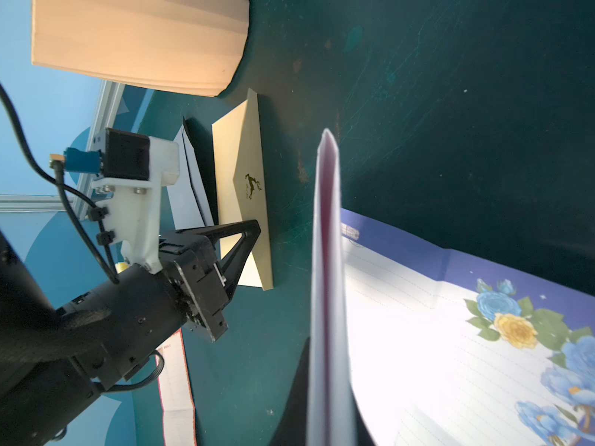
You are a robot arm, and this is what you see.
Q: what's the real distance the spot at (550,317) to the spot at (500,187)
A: roughly 6.7 cm
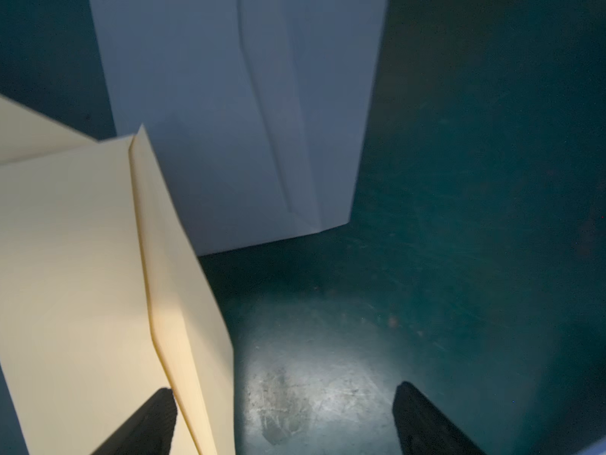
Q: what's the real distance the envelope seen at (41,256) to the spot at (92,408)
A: roughly 9.2 cm
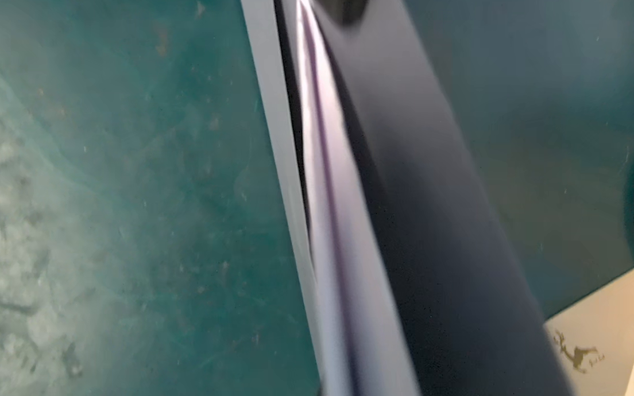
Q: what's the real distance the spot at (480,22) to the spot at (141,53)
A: roughly 20.7 cm
